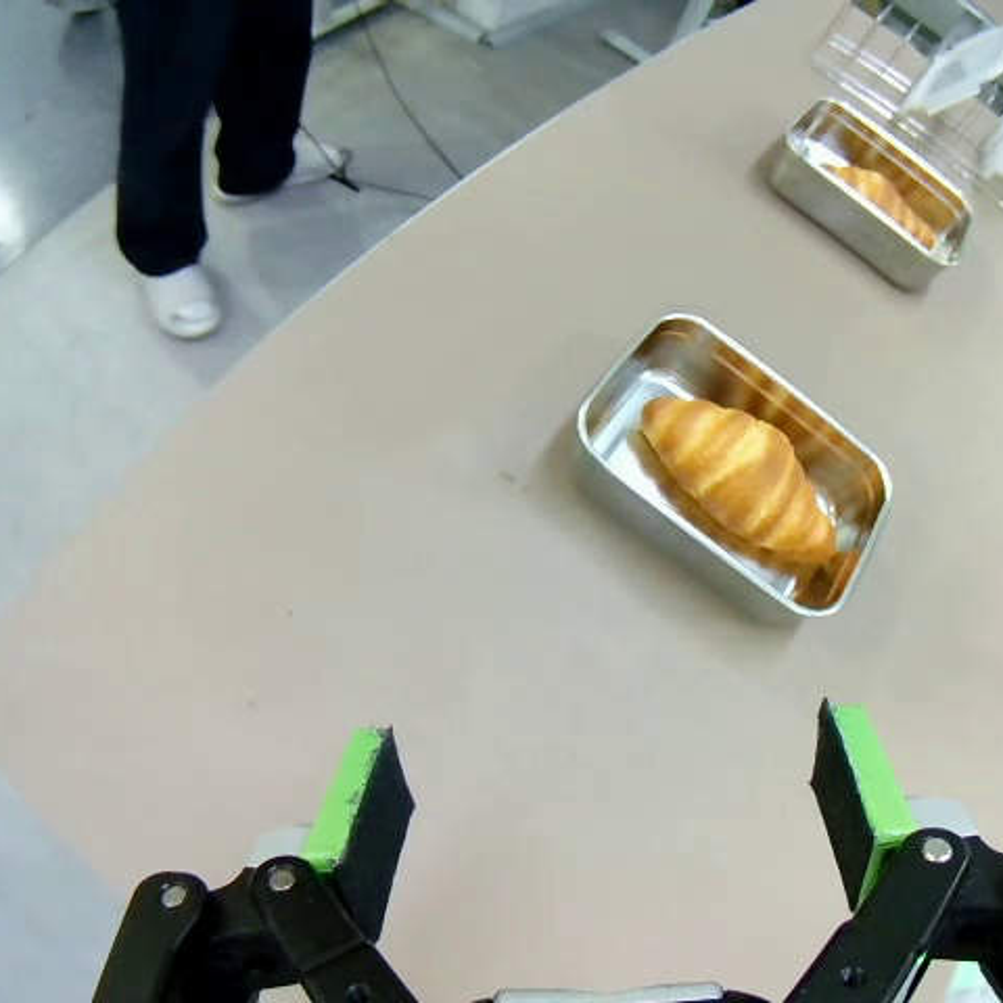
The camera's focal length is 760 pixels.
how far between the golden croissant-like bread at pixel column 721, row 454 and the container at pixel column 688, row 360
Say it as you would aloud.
sixty-eight millimetres
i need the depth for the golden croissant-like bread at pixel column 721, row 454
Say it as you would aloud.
four hundred forty-one millimetres
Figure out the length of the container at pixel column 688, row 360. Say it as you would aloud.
one hundred ninety millimetres
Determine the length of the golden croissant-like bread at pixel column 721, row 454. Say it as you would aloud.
one hundred forty millimetres
